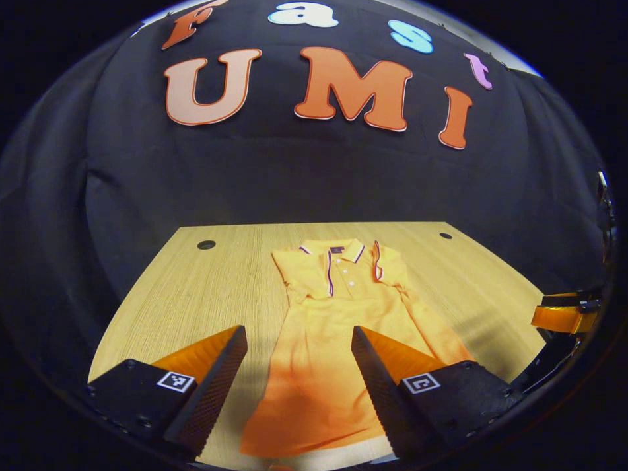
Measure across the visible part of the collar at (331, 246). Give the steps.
Physical span ≈ 16.0 cm
Opposite edges: (303, 241), (363, 252)
Span in pixels = √((363 − 303)² + (252 − 241)²) = 61 px
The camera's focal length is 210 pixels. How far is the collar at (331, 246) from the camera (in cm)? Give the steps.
Distance from the camera = focal length × physical span ÷ span in pixels = 210 × 16.0 ÷ 61 = 55.1 cm
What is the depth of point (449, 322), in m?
0.300
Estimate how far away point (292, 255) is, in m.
0.496
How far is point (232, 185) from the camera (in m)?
0.585
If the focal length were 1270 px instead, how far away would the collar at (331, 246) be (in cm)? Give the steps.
Distance from the camera = focal length × physical span ÷ span in pixels = 1270 × 16.0 ÷ 61 = 333.1 cm
